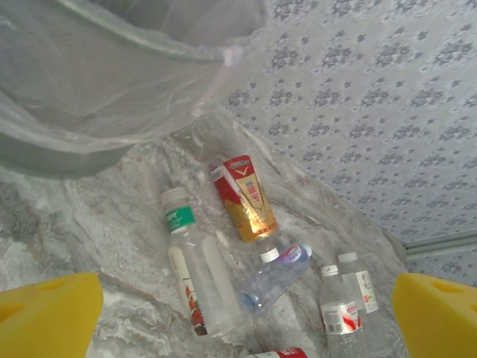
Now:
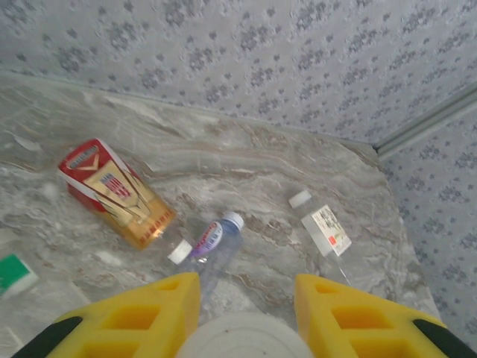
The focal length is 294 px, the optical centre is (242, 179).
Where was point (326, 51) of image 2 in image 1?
[404, 158]
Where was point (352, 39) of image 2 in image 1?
[427, 157]
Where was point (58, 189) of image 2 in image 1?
[206, 177]
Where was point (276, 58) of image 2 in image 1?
[368, 149]
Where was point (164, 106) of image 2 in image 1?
[274, 150]
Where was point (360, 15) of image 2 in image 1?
[439, 144]
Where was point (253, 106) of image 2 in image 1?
[332, 175]
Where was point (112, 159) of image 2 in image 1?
[255, 174]
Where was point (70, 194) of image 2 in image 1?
[213, 184]
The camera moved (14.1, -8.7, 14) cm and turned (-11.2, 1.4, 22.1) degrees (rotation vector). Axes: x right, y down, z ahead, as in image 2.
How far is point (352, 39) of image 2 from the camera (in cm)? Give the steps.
In image 1: (427, 157)
Lens distortion: small
Corrected for the turn = (427, 157) rotated by (11.2, -1.4, -22.1) degrees = (394, 29)
Parallax in x = 394 - 352 = 42 px
Pixels from centre = 394 - 242 = 152 px
Depth = (focal length * move right - pixels from centre * move ahead) / parallax = (294 * 14.1 - 152 * 14) / 42 = (4145.4 - 2128) / 42 = 2017.4 / 42 = 48.0 cm
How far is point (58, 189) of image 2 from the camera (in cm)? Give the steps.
In image 1: (206, 177)
Lens distortion: small
Corrected for the turn = (206, 177) rotated by (11.2, -1.4, -22.1) degrees = (189, 136)
Parallax in x = 189 - 58 = 131 px
Pixels from centre = 189 - 242 = -53 px
Depth = (focal length * move right - pixels from centre * move ahead) / parallax = (294 * 14.1 - (-53) * 14) / 131 = (4145.4 - (-742)) / 131 = 4887.4 / 131 = 37.3 cm
